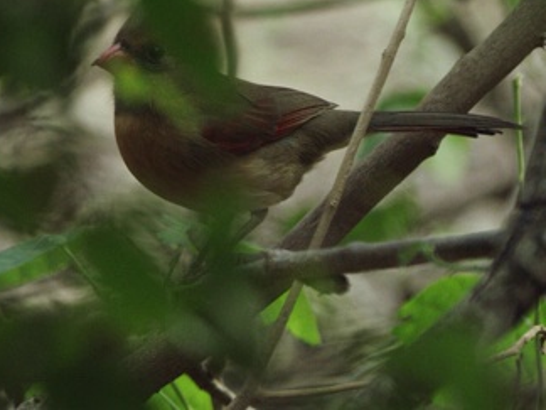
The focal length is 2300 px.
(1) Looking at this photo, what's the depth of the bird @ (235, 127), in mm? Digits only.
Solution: 1207
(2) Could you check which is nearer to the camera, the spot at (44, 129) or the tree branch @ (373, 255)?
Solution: spot at (44, 129)
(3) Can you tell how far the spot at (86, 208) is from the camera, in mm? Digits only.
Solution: 713
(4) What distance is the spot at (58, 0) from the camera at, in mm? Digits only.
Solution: 698
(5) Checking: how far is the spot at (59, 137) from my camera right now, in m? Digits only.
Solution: 0.720
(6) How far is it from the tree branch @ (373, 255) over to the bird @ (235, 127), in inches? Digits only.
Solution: 12.3
